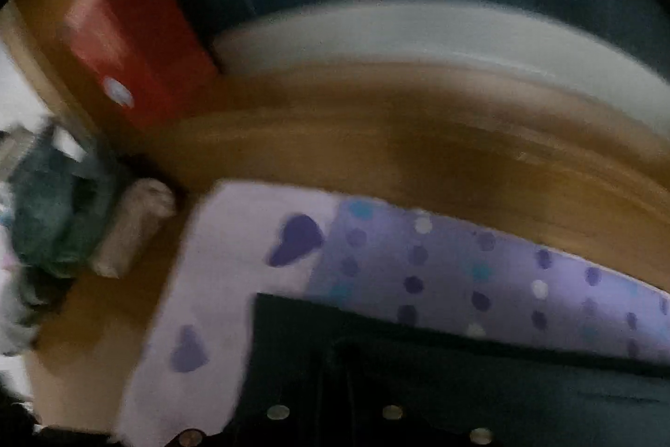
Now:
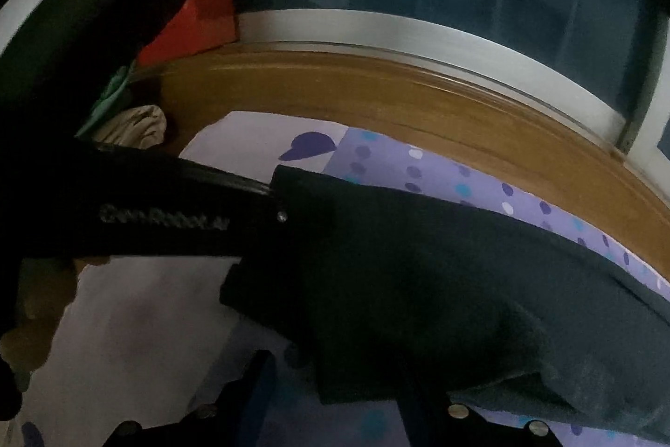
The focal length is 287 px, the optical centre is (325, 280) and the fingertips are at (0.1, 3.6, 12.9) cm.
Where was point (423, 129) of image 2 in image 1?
[433, 189]
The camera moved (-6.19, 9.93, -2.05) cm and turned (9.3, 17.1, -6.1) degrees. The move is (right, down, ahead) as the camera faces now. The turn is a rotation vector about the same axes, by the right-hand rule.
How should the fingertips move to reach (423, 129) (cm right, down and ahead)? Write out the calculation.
In image 1: (433, 189)
Lens distortion: too large to triangulate
Depth by eye ≈ 19.9 cm
Right of the camera ≈ 7.9 cm
Down from the camera ≈ -12.2 cm
Offset = (right, down, depth) - fingertips = (7.9, -12.2, 19.9) - (0.1, 3.6, 12.9) = (7.8, -15.8, 7.0) cm
Between the fingers? no
